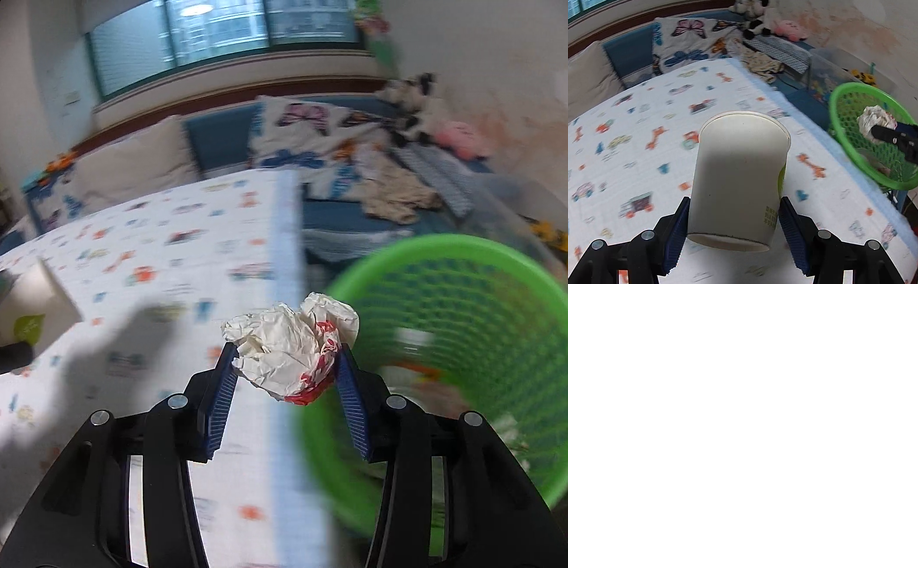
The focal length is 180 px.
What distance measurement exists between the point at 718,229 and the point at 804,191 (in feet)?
0.584

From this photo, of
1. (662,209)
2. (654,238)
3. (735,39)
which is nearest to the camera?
(654,238)

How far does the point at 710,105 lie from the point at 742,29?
1042mm

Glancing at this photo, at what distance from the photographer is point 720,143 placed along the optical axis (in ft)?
0.370

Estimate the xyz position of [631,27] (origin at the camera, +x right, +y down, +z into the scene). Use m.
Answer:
(-0.783, -0.851, 0.919)

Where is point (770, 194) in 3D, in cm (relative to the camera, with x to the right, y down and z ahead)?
(1.6, 3.0, 9.9)

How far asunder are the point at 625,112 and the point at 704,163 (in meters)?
0.325

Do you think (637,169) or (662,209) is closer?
(662,209)

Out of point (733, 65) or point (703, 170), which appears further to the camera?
point (733, 65)

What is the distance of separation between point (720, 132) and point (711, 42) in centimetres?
106.9

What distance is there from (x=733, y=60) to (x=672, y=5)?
121.2 cm

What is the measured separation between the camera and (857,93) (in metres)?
0.368

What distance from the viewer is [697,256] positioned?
0.167 meters

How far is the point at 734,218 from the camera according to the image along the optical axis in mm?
84

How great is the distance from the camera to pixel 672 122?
1.005ft

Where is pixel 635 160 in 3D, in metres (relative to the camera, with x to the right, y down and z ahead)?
(-0.170, 0.027, 0.248)

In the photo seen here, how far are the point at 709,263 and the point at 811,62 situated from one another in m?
0.911

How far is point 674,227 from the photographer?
0.080 meters

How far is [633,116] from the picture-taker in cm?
31.7

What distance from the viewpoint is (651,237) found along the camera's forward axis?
0.222 feet

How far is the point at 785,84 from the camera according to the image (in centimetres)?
96.8

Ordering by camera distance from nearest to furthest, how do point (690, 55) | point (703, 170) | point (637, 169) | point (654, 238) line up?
point (654, 238) → point (703, 170) → point (637, 169) → point (690, 55)

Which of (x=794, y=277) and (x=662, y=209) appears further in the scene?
(x=662, y=209)
